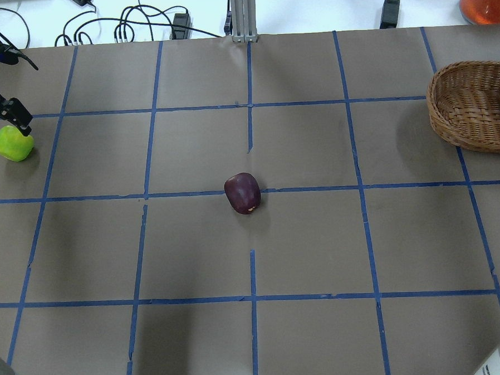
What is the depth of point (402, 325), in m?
0.748
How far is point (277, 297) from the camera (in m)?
0.783
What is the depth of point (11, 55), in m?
0.740
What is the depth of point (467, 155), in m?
0.893
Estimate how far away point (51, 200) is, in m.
0.904
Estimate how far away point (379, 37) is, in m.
1.047
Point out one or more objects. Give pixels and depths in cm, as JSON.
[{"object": "aluminium frame post", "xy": [243, 9], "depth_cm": 97.2}, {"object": "black power adapter", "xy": [389, 16], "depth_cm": 115.2}]
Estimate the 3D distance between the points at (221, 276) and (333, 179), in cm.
33.4
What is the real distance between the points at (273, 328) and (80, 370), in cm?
38.0
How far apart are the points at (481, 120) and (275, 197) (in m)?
0.516
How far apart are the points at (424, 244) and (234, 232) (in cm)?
39.9
